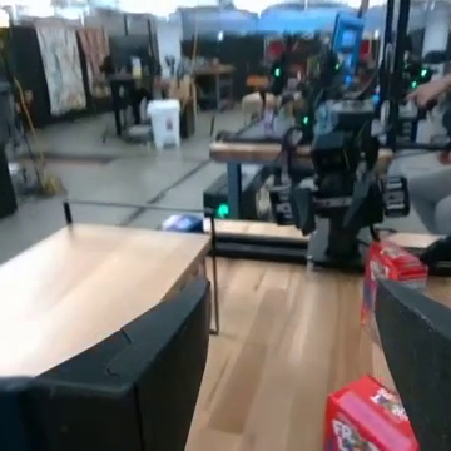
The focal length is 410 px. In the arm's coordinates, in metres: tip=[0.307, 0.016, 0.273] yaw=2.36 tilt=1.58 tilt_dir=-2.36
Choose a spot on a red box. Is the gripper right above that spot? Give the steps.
Red box: pixel (368, 426)
Going straight down, the gripper lands: below the image
Error right in the image ≈ 0.060 m
Error up in the image ≈ 0.113 m
Image right, in the arm's axes = (cos(yaw), sin(yaw)) = (cos(2.36), sin(2.36)) = (-0.710, 0.704)
Image up, in the arm's axes = (-sin(yaw), cos(yaw)) = (-0.704, -0.710)
Move = error right × image right + error up × image up = 0.060 × (-0.710, 0.704) + 0.113 × (-0.704, -0.710) = (-0.122, -0.038) m
New position = tip + move = (0.307, 0.016) + (-0.122, -0.038) = (0.185, -0.022) m
Distance to move = √((-0.122)² + (-0.038)²) = 0.128 m
Lined up (within 0.02 m)? 0.128 ≥ 0.02, so no
